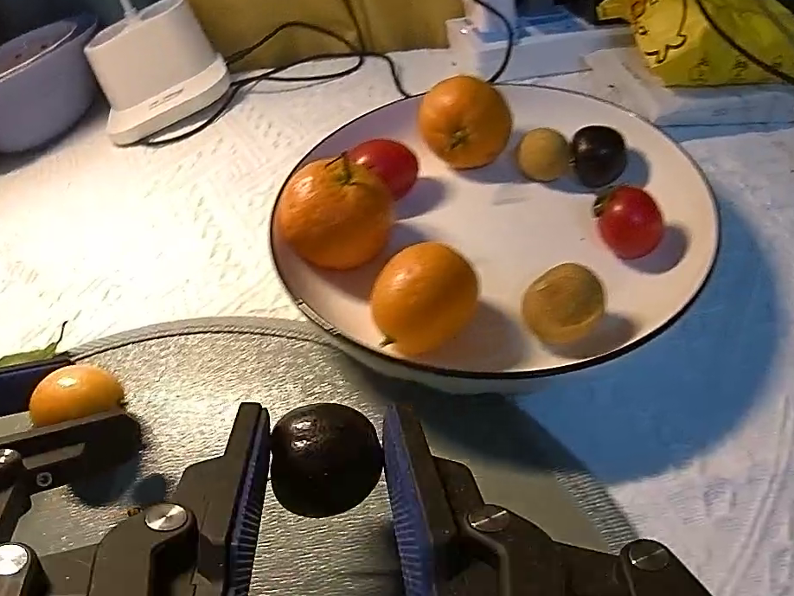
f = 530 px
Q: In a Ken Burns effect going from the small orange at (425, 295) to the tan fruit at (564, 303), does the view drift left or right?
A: right
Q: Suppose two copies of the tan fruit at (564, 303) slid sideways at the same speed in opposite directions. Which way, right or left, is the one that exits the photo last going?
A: left
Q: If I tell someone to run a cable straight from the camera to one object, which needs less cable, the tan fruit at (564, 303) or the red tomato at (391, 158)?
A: the tan fruit
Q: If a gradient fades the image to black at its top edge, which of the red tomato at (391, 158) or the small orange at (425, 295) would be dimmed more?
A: the red tomato
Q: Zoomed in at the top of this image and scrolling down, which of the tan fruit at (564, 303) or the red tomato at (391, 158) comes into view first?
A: the red tomato
